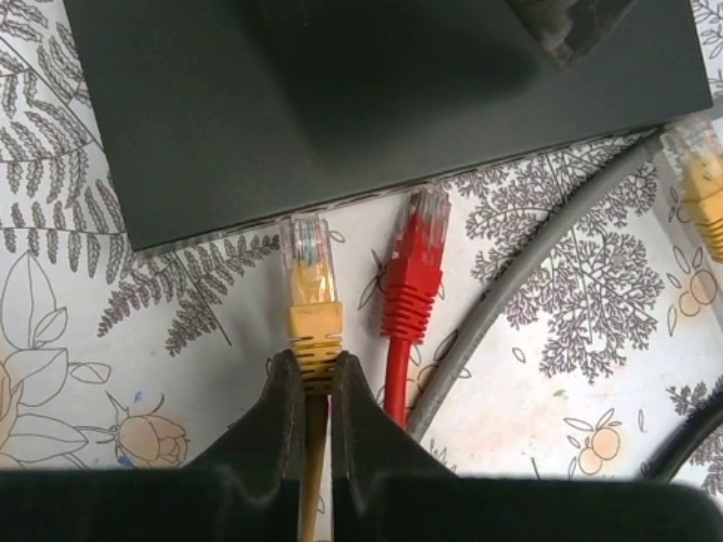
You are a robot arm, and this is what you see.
1. How far is the spot at (339, 165) from where the picture was taken? Roughly is fine.
0.14 metres
2. Which object, the spot at (438, 251) or the spot at (113, 155), has more distance to the camera?
the spot at (438, 251)
3. Find the depth of the spot at (291, 293). Roughly is fine.
0.14 metres
4. closer one? the spot at (410, 412) / the spot at (201, 52)
the spot at (201, 52)
